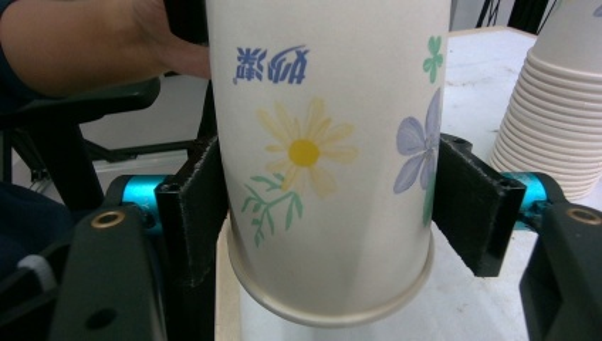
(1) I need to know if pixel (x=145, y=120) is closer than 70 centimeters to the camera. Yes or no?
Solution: no
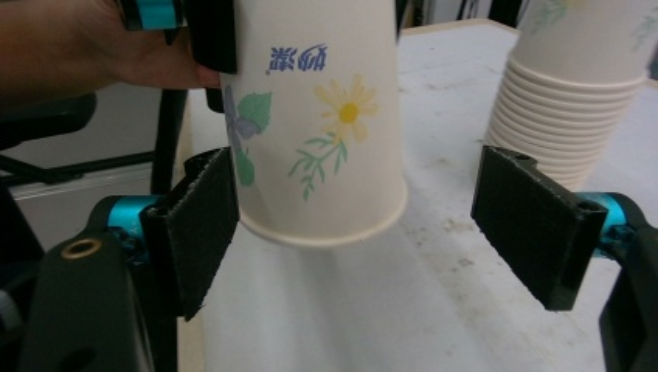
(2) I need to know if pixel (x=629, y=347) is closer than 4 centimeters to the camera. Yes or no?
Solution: no
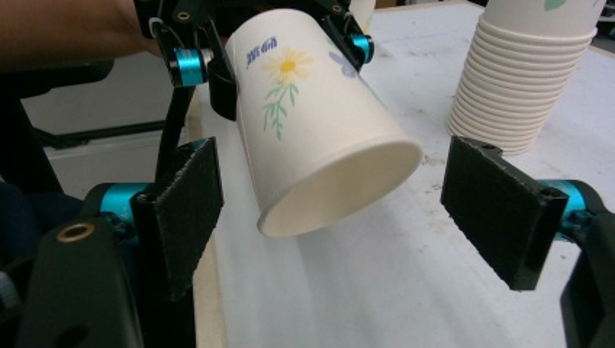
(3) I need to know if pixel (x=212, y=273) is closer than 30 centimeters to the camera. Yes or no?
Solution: yes
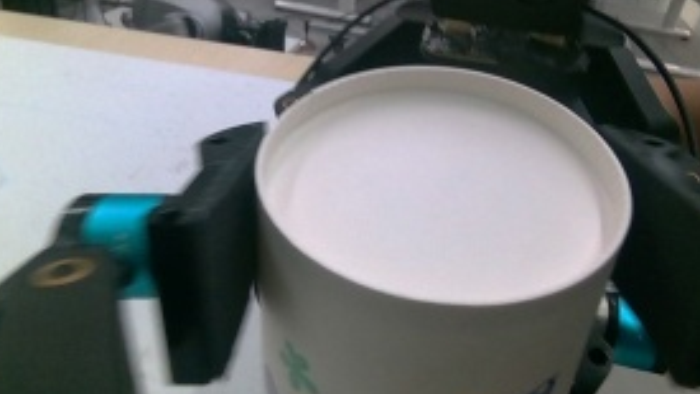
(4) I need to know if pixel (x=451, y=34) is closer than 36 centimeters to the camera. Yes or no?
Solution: yes
